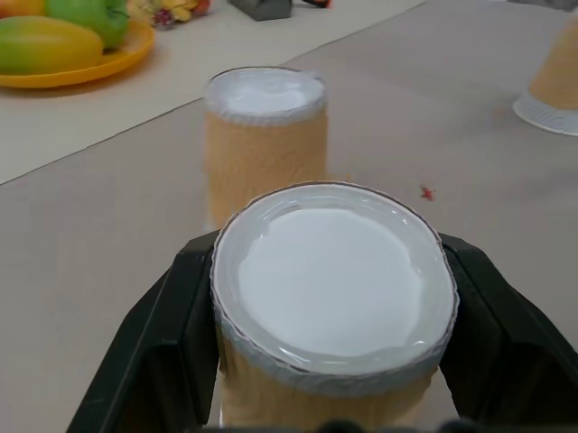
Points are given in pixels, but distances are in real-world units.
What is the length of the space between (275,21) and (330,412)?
0.556 m

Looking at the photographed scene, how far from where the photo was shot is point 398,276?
0.071 meters

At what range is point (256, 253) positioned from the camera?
7.5 cm

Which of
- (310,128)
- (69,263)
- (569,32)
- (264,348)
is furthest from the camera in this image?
(569,32)

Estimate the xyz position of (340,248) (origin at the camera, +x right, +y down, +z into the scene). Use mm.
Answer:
(11, 6, 76)

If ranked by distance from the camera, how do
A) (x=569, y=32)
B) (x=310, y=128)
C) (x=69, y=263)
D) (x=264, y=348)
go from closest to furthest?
(x=264, y=348) → (x=310, y=128) → (x=69, y=263) → (x=569, y=32)

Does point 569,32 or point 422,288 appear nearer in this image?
point 422,288

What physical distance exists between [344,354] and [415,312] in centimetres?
1.6

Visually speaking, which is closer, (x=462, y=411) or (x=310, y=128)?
(x=462, y=411)

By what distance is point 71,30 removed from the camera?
32.4cm

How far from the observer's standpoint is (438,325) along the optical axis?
63 mm

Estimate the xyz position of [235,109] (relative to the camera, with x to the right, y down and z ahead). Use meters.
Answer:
(-0.021, -0.043, 0.141)

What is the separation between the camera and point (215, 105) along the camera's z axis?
0.142 meters

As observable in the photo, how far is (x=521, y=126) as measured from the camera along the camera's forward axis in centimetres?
30.6

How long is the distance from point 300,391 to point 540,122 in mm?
343

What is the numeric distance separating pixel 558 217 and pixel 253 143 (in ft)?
0.659

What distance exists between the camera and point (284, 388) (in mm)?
63

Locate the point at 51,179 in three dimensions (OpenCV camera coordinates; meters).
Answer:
(-0.159, -0.026, 0.237)

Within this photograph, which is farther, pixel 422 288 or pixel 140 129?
pixel 140 129

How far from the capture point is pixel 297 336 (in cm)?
6.3

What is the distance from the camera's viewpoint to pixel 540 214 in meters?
0.222

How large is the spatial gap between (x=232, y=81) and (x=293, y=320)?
0.407 feet

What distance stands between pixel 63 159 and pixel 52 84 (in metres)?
0.112
